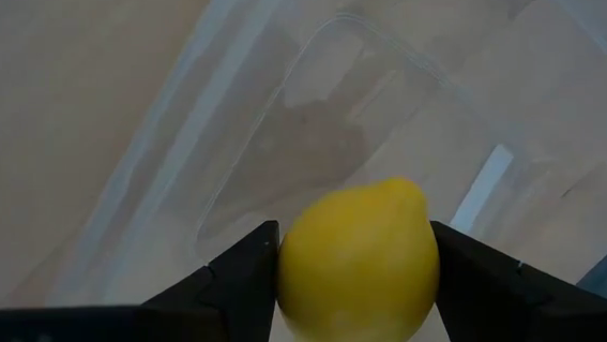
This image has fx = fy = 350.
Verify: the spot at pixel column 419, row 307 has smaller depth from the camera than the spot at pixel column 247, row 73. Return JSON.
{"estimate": true}
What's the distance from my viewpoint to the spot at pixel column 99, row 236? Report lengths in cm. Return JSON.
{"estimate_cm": 13.2}
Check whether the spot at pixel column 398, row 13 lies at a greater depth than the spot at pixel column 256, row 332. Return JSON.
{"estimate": true}
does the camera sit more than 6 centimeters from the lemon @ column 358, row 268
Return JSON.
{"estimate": true}
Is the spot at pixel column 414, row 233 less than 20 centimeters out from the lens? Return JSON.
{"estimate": true}
